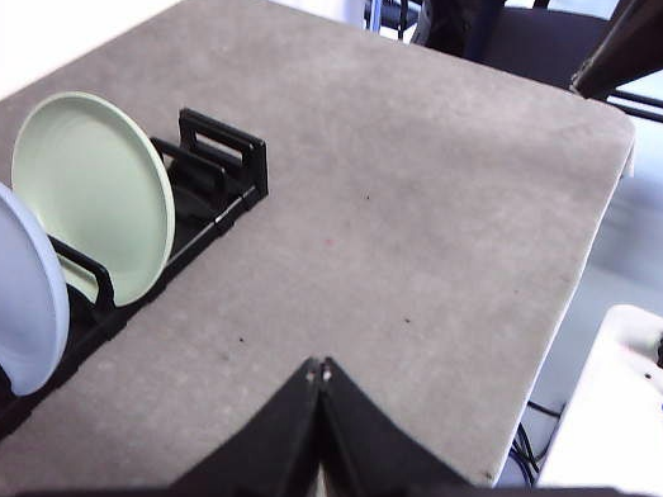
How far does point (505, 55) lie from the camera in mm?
1587

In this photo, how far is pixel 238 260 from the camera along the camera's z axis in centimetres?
62.4

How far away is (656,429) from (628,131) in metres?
0.467

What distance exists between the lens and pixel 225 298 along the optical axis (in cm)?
58.7

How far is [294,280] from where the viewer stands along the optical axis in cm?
60.6

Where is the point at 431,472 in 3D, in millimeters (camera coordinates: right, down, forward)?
(14, 32, 82)

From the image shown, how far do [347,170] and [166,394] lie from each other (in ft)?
1.202

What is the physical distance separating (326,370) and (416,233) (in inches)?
21.54

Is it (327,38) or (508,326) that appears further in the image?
(327,38)

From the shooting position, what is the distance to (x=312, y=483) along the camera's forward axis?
11.9 cm

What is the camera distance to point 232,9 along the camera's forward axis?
1036mm

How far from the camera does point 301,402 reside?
10.5cm

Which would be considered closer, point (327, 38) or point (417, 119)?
point (417, 119)

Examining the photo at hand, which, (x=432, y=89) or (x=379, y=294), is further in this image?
(x=432, y=89)

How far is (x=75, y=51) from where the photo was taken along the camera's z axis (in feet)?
2.915

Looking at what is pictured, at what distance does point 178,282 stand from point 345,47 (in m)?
0.544

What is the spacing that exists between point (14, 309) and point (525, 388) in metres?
0.453

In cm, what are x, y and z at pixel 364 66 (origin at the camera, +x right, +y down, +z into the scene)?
(5.2, -28.7, 91.6)

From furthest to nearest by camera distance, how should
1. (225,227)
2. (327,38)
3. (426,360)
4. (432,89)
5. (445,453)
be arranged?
(327,38) > (432,89) > (225,227) > (426,360) > (445,453)

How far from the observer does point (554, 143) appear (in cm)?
79.2

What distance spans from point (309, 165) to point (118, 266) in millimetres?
288

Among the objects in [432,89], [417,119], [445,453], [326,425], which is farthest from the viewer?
[432,89]

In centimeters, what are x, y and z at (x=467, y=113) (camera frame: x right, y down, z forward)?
(19.4, -19.4, 83.6)
